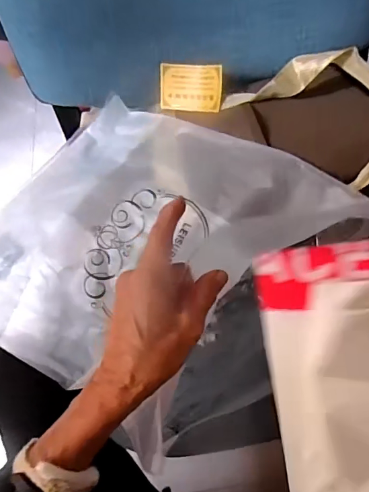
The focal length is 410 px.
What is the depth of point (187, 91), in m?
0.511
